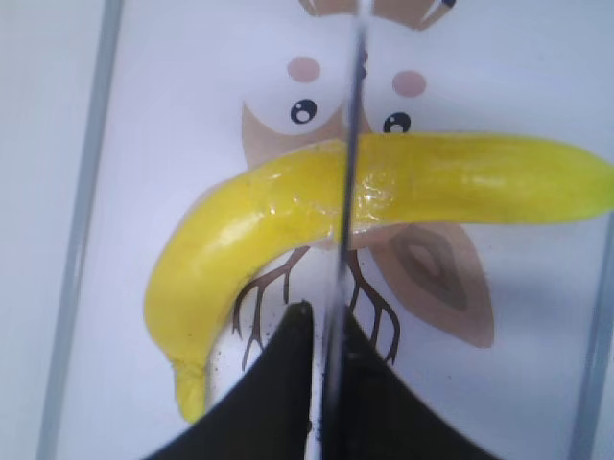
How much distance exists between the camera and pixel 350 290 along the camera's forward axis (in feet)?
0.64

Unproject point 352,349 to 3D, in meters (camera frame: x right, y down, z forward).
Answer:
(0.008, 0.026, 0.093)

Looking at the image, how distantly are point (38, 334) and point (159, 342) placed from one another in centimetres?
7.1

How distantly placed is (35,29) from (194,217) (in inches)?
4.86

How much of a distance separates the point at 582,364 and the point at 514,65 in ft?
0.40

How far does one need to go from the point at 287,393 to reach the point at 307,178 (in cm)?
9.5

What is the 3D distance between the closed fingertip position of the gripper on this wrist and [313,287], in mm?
75

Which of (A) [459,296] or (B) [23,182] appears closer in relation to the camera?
(A) [459,296]

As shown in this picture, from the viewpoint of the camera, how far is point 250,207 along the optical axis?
0.16 metres

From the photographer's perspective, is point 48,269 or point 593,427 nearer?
point 593,427

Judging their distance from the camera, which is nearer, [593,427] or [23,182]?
[593,427]

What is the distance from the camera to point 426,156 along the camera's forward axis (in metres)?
0.16

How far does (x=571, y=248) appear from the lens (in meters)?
0.19

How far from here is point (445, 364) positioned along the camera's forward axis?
19.1 cm

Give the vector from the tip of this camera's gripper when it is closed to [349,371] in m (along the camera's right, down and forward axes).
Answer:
(0.005, -0.004, -0.035)

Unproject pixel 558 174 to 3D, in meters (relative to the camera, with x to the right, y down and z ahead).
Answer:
(0.083, -0.014, 0.159)

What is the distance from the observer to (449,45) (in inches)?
7.67

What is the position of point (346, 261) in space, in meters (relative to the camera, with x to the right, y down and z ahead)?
(0.015, 0.019, 0.194)

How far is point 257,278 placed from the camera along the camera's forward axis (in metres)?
0.20

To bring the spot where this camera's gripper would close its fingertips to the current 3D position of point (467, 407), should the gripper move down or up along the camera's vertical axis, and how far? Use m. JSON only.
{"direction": "down", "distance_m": 0.044}

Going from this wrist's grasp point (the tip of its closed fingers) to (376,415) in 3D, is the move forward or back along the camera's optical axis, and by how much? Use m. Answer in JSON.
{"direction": "back", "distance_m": 0.048}

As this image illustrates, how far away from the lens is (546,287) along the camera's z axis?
188 mm

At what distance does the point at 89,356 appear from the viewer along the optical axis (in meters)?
0.20

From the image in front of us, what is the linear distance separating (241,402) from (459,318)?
135 millimetres

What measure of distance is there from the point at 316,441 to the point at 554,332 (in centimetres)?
10.5
